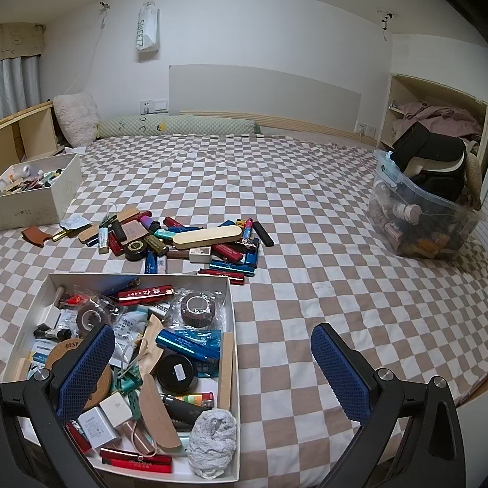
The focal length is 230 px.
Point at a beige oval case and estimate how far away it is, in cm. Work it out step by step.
Location: (207, 235)
Endpoints: (173, 242), (241, 232)
Size in the image = sqrt((241 - 173)**2 + (242 - 232)**2) = 69 px
Actual size ~ 13.3 cm
Depth = focal length * actual size / size in the image = 230 * 13.3 / 69 = 44.3 cm
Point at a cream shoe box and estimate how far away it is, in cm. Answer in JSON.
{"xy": [24, 214], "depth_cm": 48.3}
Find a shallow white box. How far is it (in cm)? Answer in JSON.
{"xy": [235, 338], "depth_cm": 26.2}
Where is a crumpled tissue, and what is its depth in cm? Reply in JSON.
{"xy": [212, 447], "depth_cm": 16.5}
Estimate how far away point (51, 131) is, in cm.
83.5
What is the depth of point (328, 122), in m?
1.142
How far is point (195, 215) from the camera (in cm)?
55.7
